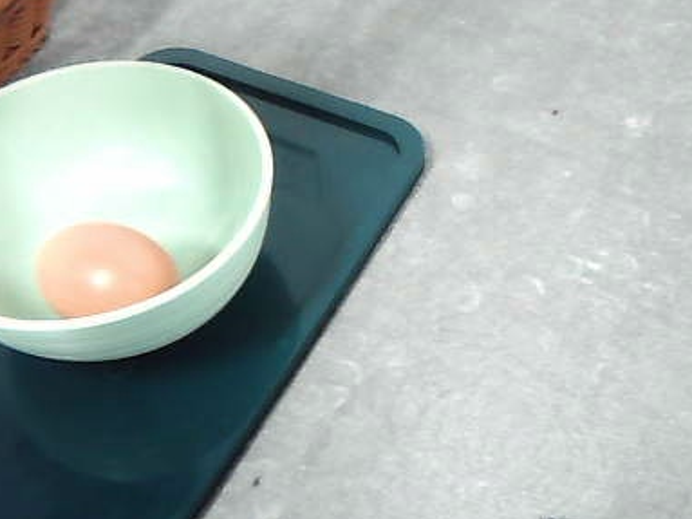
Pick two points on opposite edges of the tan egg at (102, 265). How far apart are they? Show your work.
Actual span ≈ 4.8 cm
Endpoints: (38, 284), (161, 249)
Apparent span = √((161 - 38)² + (284 - 249)²) = 128 px
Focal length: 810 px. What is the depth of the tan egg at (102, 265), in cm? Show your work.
Distance from the camera = focal length × actual span / apparent span = 810 × 4.8 / 128 = 30.4 cm
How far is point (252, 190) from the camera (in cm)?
31.2
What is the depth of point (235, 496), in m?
0.30
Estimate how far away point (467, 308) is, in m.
0.35
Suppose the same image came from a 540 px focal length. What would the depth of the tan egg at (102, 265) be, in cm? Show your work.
Distance from the camera = focal length × actual span / apparent span = 540 × 4.8 / 128 = 20.2 cm
